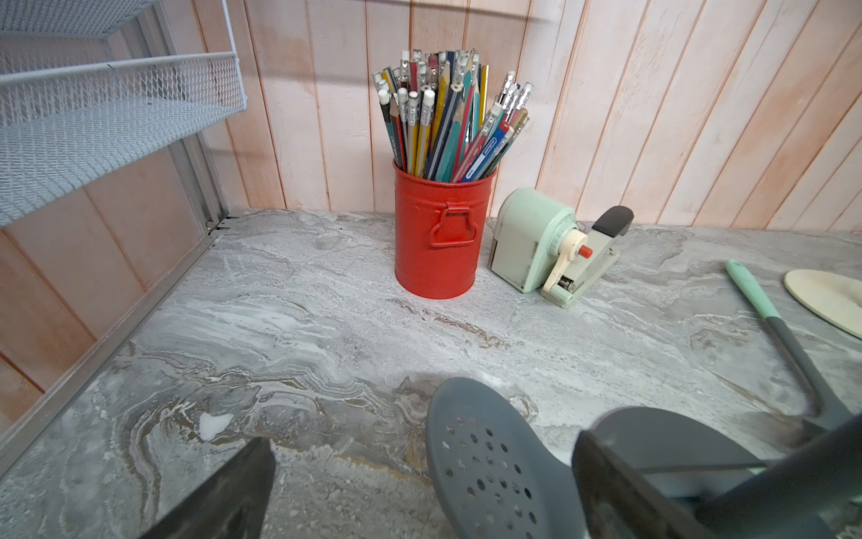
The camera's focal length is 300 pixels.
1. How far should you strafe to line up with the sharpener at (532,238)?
right by 4.0 inches
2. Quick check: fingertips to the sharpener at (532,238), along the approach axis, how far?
8.1 inches
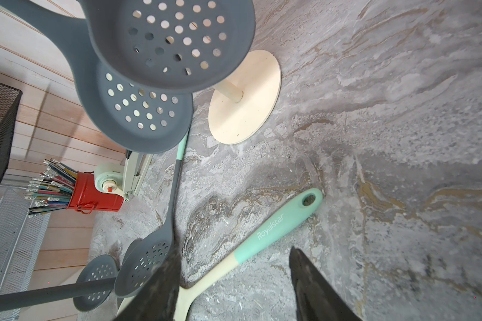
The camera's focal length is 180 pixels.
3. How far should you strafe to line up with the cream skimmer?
right by 1.3 inches
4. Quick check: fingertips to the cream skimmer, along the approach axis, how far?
2.5 inches
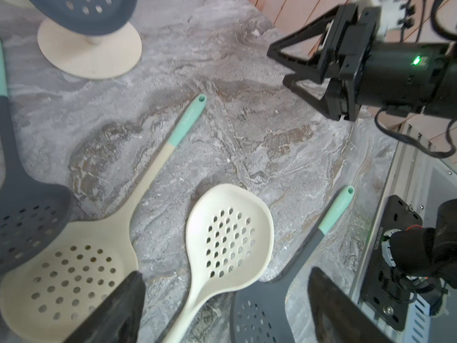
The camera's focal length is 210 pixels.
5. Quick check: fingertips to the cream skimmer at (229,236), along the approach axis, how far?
5.0 inches
